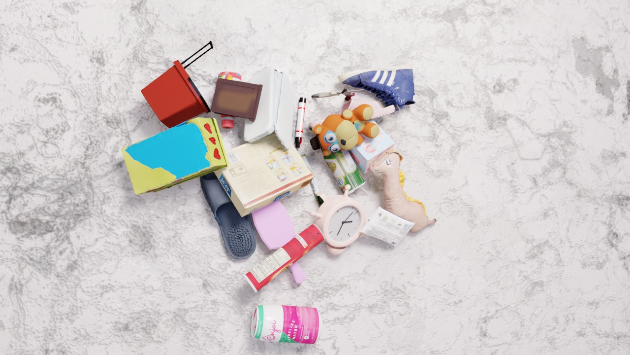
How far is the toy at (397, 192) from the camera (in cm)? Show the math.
Opposite edges: (380, 156), (420, 230)
Real span across the line of sight ≈ 23.0 cm
Span in the image = √((420 - 380)² + (230 - 156)²) = 84 px
Focal length ≈ 450 px
Depth = focal length · real span / span in the image = 450 · 23.0 / 84 = 123.2 cm
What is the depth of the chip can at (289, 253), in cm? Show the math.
Opposite edges: (249, 283), (319, 229)
Real span across the line of sight ≈ 21.9 cm
Span in the image = √((319 - 249)² + (283 - 229)²) = 88 px
Depth = focal length · real span / span in the image = 450 · 21.9 / 88 = 112.0 cm
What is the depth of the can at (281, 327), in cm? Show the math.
Opposite edges: (251, 322), (320, 326)
Real span across the line of sight ≈ 17.2 cm
Span in the image = √((320 - 251)² + (326 - 322)²) = 69 px
Depth = focal length · real span / span in the image = 450 · 17.2 / 69 = 112.2 cm
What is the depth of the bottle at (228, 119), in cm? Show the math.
Opposite edges: (229, 71), (229, 129)
Real span across the line of sight ≈ 14.6 cm
Span in the image = 129 - 71 = 58 px
Depth = focal length · real span / span in the image = 450 · 14.6 / 58 = 113.3 cm
